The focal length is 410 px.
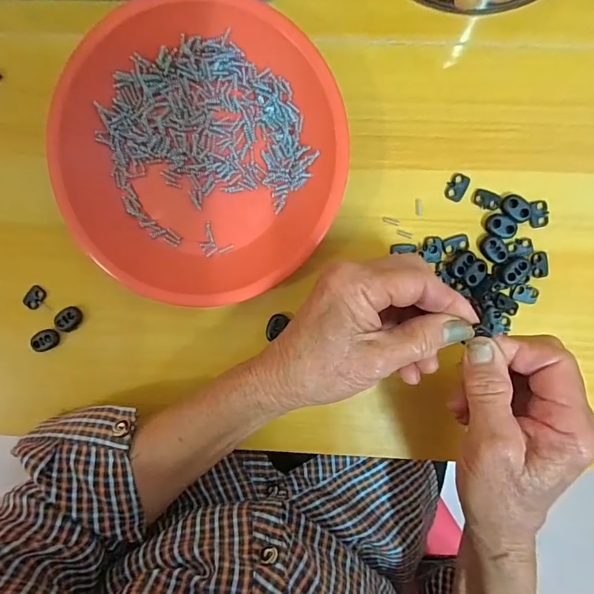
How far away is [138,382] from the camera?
0.30 m

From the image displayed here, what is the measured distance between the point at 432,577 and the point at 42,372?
1.206ft

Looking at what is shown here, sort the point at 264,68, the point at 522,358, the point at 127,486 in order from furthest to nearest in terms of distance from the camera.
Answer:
the point at 264,68 → the point at 127,486 → the point at 522,358

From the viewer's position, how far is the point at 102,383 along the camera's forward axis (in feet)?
1.02

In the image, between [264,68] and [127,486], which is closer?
[127,486]

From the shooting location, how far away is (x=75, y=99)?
0.28 meters

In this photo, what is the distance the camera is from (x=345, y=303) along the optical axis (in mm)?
222

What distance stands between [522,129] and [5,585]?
41.7cm

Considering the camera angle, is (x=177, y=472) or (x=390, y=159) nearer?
(x=177, y=472)

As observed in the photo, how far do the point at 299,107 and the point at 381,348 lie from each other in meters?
0.18

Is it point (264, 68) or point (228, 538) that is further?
point (264, 68)

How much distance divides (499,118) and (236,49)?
7.26 inches

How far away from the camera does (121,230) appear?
0.961 ft

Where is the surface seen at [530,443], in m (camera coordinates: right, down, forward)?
(0.124, 0.079, 0.218)

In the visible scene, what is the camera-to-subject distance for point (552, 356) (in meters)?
0.23

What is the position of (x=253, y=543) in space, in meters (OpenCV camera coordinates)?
(-0.029, 0.162, 0.256)

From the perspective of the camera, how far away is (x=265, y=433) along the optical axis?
1.006ft

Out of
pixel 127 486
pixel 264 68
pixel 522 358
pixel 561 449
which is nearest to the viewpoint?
pixel 561 449

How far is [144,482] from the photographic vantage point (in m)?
0.26

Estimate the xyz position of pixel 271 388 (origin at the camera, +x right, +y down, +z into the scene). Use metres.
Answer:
(-0.015, 0.054, 0.236)

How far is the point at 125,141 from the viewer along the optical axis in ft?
0.97

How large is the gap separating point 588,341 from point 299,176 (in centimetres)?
24.6

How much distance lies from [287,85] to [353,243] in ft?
0.38
